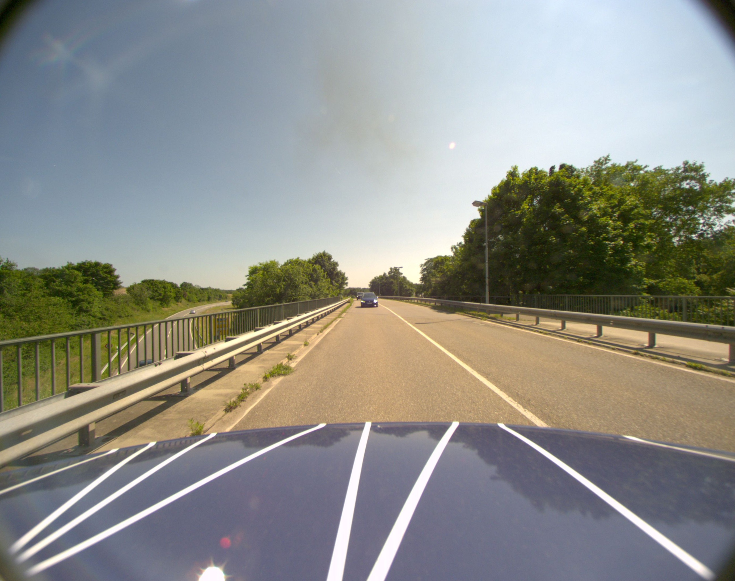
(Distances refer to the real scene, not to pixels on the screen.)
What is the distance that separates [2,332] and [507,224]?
1358 inches

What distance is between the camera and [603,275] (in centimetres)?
1579

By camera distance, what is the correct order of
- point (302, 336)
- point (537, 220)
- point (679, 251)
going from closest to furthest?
point (302, 336) → point (537, 220) → point (679, 251)

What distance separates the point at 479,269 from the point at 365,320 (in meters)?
12.2

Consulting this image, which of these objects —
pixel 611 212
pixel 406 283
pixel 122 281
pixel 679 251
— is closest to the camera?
pixel 611 212

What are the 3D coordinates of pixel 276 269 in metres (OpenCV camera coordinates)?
(-11.12, -2.91, 31.18)

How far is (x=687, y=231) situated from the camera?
25.3 m

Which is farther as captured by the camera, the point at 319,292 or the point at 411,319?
the point at 319,292

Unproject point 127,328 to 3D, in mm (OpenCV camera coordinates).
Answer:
(-52937, 7640, 56671)

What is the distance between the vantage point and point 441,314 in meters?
17.3

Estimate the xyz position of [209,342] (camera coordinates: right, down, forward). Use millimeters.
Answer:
(-3670, 1125, 5950)

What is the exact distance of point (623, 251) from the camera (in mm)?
16966

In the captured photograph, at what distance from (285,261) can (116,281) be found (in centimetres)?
4399

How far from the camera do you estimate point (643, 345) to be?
6.70 metres

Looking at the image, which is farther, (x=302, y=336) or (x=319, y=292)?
(x=319, y=292)

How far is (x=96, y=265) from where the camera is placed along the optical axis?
4909cm

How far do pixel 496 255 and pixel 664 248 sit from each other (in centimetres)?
2056

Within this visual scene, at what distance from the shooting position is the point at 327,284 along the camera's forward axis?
35.3 metres

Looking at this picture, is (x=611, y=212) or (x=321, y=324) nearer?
(x=321, y=324)

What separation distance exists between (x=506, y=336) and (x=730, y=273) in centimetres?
4254

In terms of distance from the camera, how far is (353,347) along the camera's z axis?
7832mm

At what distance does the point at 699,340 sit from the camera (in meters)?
4.85

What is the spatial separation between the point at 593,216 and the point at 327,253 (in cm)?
3449
